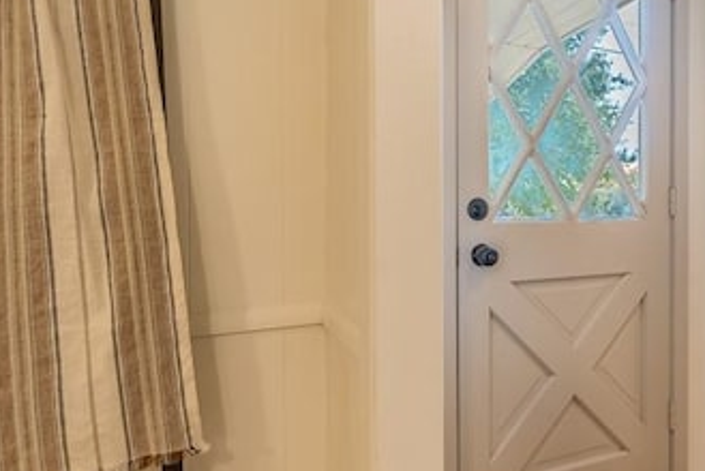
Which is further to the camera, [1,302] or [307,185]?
[307,185]

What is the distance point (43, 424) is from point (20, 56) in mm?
667

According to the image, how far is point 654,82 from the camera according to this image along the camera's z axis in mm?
2015

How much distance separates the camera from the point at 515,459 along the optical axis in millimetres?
1968

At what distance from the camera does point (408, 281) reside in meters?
1.20

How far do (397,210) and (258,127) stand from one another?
50 cm

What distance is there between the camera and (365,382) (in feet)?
4.15

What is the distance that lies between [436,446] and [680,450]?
1.38 metres

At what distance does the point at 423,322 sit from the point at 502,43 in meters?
1.05

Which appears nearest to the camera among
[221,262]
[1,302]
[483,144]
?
[1,302]

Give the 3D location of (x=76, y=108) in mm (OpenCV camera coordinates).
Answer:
(-506, -246, 1311)

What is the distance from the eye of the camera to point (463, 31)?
1803 mm

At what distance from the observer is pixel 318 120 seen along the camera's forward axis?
5.14 ft

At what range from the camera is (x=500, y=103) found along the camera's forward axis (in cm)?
188

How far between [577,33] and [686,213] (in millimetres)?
758

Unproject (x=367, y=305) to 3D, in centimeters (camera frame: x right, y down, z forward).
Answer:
(4, 13, 123)

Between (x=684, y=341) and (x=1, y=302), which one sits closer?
(x=1, y=302)

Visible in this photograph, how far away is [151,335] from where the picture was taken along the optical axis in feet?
4.39

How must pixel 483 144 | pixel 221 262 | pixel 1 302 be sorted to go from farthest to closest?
1. pixel 483 144
2. pixel 221 262
3. pixel 1 302

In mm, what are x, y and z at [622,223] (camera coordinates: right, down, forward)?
(919, -38, 2020)

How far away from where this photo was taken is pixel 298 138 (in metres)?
1.56

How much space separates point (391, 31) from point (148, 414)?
2.84ft

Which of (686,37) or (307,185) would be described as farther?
(686,37)
